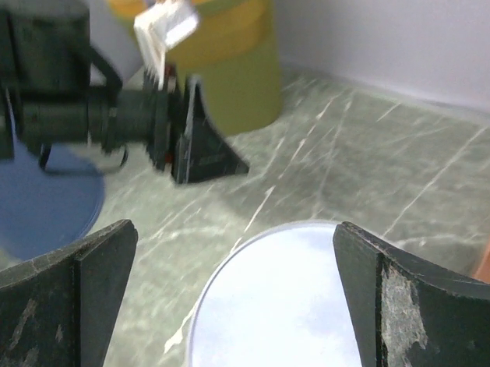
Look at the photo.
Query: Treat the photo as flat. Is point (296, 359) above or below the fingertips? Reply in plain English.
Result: Point (296, 359) appears below the fingertips in the photo.
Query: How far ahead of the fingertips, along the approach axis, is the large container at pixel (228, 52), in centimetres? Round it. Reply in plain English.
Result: Measured along the approach axis, the fingertips are short of the large container at pixel (228, 52) by 41 cm.
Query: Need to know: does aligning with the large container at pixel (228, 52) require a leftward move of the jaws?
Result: Yes.
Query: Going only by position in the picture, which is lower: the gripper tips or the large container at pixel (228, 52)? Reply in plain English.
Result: The gripper tips are lower in the picture.
